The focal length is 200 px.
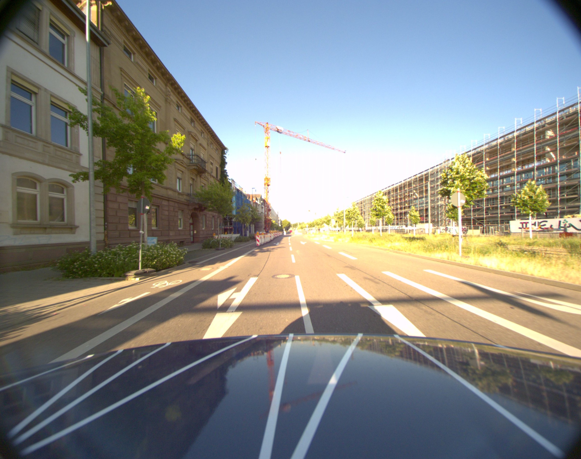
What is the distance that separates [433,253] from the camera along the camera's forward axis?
10.4 meters

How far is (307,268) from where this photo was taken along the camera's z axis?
8966 mm

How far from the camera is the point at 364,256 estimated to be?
11.6 metres

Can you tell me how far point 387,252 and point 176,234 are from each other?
691 inches

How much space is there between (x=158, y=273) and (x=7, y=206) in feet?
19.1

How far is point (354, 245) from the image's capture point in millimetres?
18407

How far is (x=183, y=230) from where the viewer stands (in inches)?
791

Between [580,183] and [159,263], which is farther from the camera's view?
[580,183]

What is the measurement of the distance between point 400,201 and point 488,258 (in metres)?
79.8

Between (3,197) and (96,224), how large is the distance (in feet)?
11.7

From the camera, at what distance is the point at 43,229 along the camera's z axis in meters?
8.67

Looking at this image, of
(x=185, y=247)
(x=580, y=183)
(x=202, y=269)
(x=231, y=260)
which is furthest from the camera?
(x=580, y=183)

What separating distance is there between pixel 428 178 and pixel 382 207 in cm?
6761

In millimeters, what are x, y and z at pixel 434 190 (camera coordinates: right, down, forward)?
(44386, -12727, 63505)

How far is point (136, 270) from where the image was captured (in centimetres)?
740

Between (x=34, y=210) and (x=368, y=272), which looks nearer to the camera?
(x=368, y=272)

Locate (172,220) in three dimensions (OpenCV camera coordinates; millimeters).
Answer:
(-10629, -990, 18122)

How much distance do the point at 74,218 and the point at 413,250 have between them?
17.6m

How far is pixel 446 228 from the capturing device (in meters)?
53.3

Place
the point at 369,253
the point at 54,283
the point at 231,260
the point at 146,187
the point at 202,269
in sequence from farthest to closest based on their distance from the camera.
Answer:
the point at 369,253 > the point at 231,260 > the point at 202,269 > the point at 146,187 > the point at 54,283

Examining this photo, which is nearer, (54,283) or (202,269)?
(54,283)

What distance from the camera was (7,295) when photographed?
5522mm

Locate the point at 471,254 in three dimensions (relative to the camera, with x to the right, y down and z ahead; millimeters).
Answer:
(8042, 1015, 9117)
